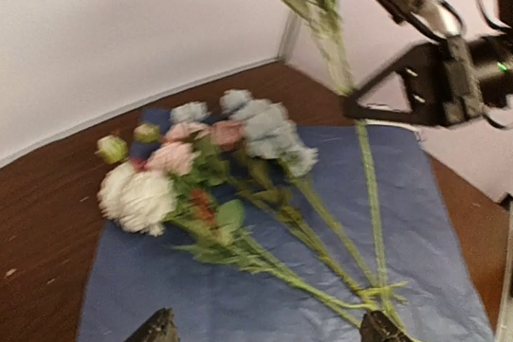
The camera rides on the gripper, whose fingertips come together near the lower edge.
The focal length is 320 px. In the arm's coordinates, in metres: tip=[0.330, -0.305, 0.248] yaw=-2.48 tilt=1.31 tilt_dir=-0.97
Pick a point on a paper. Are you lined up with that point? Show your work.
Paper: at (268, 325)
Spot straight below the gripper: below the image
Offset right in the image: about 0.050 m
Offset up in the image: about 0.092 m
Image right, in the arm's axes = (cos(yaw), sin(yaw)) = (cos(-2.48), sin(-2.48)) = (-0.789, -0.614)
Image up, in the arm's axes = (-sin(yaw), cos(yaw)) = (0.614, -0.789)
Move = offset right * image right + offset up * image up = 0.050 * (-0.789, -0.614) + 0.092 * (0.614, -0.789) = (0.017, -0.103) m
Target = tip + move = (0.330, -0.305) + (0.017, -0.103) = (0.347, -0.408) m
Length of the move = sqrt(0.017^2 + (-0.103)^2) = 0.104 m
Lined up (within 0.02 m)? 0.104 >= 0.02, so no
